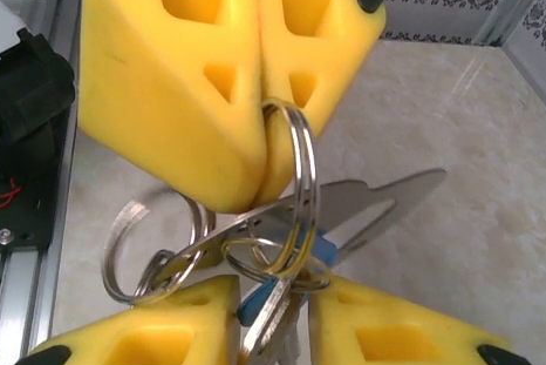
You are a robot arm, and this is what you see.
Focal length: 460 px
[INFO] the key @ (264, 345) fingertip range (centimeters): 1.1
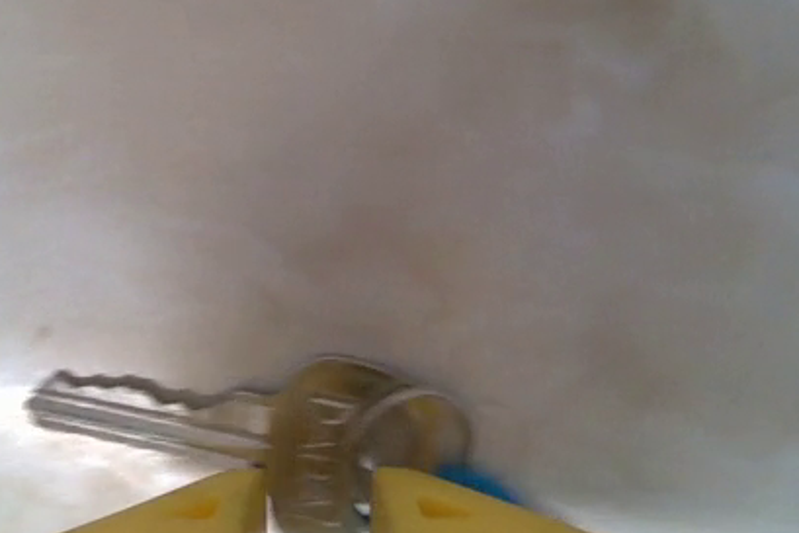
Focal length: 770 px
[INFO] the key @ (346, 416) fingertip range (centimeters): 1.2
